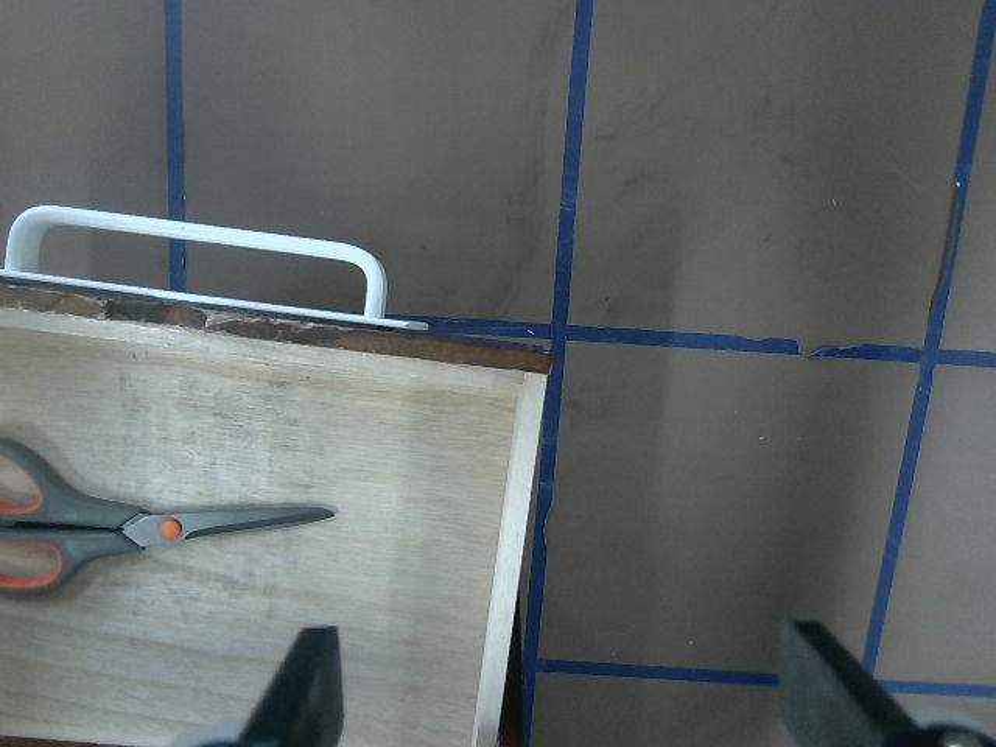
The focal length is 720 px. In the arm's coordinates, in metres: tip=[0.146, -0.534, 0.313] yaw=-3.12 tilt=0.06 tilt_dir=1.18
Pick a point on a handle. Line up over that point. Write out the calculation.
Handle: pixel (33, 224)
Going straight down, the gripper lands at: (539, 454)
Error right in the picture ≈ -0.214 m
Error up in the picture ≈ 0.104 m
Picture right, in the arm's axes = (cos(yaw), sin(yaw)) = (cos(-3.12), sin(-3.12)) = (-1.000, -0.022)
Picture up, in the arm's axes = (-sin(yaw), cos(yaw)) = (0.022, -1.000)
Move = error right * picture right + error up * picture up = -0.214 * (-1.000, -0.022) + 0.104 * (0.022, -1.000) = (0.216, -0.099) m
New position = tip + move = (0.146, -0.534) + (0.216, -0.099) = (0.362, -0.633) m
Length of the move = sqrt(0.216^2 + (-0.099)^2) = 0.238 m
Lined up before the move (within 0.02 m)? 0.238 >= 0.02, so no
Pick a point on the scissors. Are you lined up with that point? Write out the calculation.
Scissors: pixel (56, 528)
Going straight down, the gripper lands at: (539, 454)
Error right in the picture ≈ -0.234 m
Error up in the picture ≈ -0.040 m
Picture right, in the arm's axes = (cos(yaw), sin(yaw)) = (cos(-3.12), sin(-3.12)) = (-1.000, -0.022)
Picture up, in the arm's axes = (-sin(yaw), cos(yaw)) = (0.022, -1.000)
Move = error right * picture right + error up * picture up = -0.234 * (-1.000, -0.022) + (-0.040) * (0.022, -1.000) = (0.233, 0.045) m
New position = tip + move = (0.146, -0.534) + (0.233, 0.045) = (0.379, -0.489) m
Length of the move = sqrt(0.233^2 + 0.045^2) = 0.237 m
Lined up (within 0.02 m)? 0.237 >= 0.02, so no
